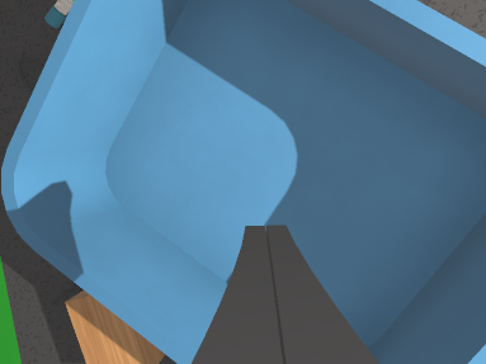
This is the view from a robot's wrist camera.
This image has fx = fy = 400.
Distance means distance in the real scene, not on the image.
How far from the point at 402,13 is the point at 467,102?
8.6 centimetres.
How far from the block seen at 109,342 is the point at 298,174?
16.9 centimetres.
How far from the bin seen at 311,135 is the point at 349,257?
7.9 centimetres.
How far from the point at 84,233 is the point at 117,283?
4.0 centimetres.
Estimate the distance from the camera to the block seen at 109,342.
26.8 centimetres.
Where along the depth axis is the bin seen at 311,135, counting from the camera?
24.3 centimetres.
